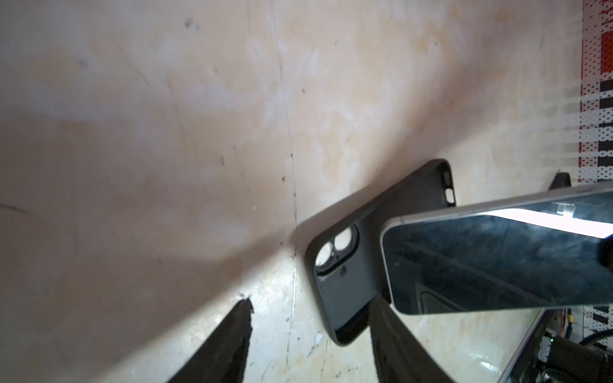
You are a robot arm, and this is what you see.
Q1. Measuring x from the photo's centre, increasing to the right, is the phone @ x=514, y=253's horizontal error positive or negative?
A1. positive

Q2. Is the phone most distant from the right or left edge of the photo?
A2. left

